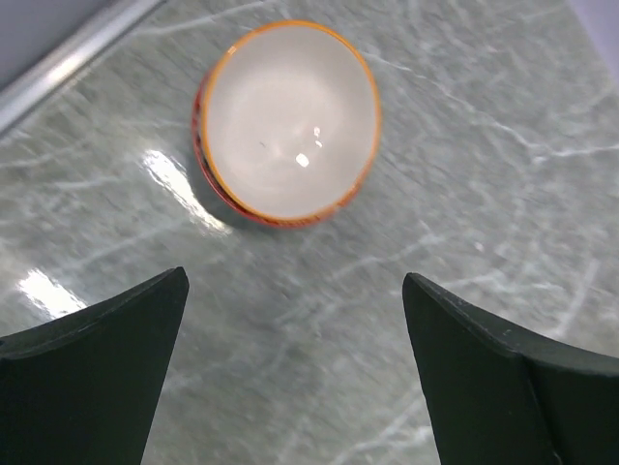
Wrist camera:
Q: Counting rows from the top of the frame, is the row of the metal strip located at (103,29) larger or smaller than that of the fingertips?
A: Smaller.
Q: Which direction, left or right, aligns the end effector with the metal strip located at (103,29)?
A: Left.
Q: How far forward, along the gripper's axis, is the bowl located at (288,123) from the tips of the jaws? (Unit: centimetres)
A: 11.8 centimetres.
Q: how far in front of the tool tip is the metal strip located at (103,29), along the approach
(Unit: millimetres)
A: 186 millimetres.
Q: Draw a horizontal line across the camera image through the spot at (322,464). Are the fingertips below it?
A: No.
